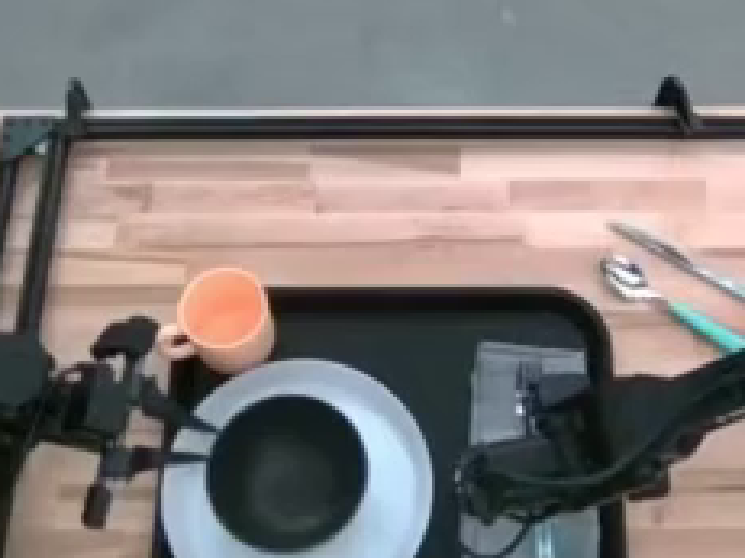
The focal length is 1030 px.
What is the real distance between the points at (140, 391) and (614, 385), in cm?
42.7
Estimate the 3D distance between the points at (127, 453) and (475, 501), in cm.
30.6
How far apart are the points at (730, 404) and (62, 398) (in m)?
0.547
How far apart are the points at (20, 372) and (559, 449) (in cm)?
42.5
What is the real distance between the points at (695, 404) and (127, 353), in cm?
48.9
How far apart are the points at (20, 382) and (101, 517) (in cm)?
14.2
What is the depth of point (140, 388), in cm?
92.3
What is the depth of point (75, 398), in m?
0.875
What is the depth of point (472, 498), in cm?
89.4
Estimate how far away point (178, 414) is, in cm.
92.6
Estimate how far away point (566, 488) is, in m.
0.790
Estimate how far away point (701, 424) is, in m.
0.723
